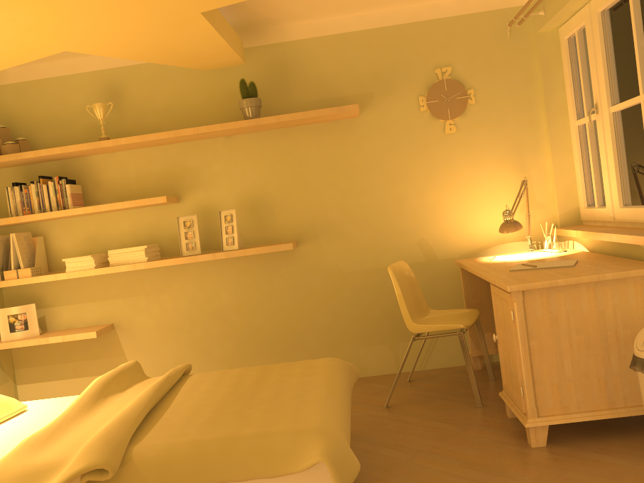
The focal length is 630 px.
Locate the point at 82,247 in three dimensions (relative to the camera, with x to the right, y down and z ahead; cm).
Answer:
(-165, 4, 431)

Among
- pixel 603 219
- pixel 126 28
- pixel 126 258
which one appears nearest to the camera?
pixel 126 28

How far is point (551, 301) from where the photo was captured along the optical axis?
274 centimetres

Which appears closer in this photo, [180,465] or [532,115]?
[180,465]

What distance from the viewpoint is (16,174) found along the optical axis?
4308 mm

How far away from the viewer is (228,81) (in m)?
4.21

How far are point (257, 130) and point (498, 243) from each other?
1.76 metres

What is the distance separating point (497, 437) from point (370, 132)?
212 centimetres

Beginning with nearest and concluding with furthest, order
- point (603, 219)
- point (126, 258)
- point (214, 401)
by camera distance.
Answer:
point (214, 401)
point (603, 219)
point (126, 258)

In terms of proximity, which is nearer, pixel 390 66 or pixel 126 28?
pixel 126 28

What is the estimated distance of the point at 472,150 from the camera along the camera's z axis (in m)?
4.16

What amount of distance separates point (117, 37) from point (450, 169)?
2.20m

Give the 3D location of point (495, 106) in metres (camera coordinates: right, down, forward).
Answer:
(1.14, -0.88, 4.13)

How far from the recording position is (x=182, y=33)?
3251 millimetres

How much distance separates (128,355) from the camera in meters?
4.33

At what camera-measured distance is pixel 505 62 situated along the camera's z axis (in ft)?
13.5

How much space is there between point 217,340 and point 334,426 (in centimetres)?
230

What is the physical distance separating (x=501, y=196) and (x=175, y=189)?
2185mm

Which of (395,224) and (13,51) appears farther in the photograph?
(395,224)

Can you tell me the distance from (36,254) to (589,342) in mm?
3384

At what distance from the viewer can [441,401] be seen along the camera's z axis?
11.6 feet

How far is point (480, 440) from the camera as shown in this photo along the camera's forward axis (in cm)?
291

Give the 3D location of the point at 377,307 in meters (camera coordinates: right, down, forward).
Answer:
(0.37, 0.44, 4.24)
